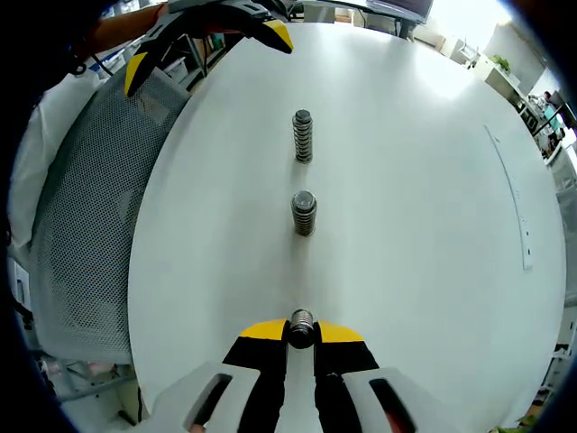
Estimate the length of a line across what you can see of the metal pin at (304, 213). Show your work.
Actual size ≈ 1.4 cm
Edges: (292, 213), (315, 213)
Apparent size = 315 - 292 = 23 px
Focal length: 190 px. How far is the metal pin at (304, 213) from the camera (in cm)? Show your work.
Depth = focal length · actual size / apparent size = 190 · 1.4 / 23 = 11.6 cm
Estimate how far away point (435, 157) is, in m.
0.179
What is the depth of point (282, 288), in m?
0.152
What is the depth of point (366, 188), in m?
0.171
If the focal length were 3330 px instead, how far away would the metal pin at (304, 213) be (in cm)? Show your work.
Depth = focal length · actual size / apparent size = 3330 · 1.4 / 23 = 202.7 cm
